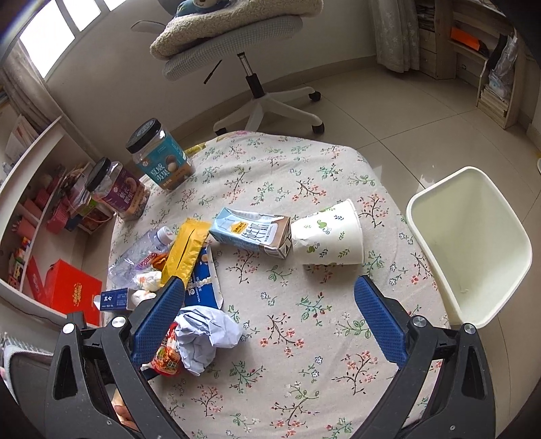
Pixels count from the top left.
What distance separates point column 191, row 50 from the camera? [cm] Number only.
Answer: 43.2
Distance from point column 191, row 50 to point column 93, row 195? [cm] Number only.
Answer: 48.8
Estimate the camera's range to point column 178, row 269. [cm] Number only.
Answer: 27.8
What is the depth value of point column 93, row 195? [cm] Number only.
Answer: 36.2
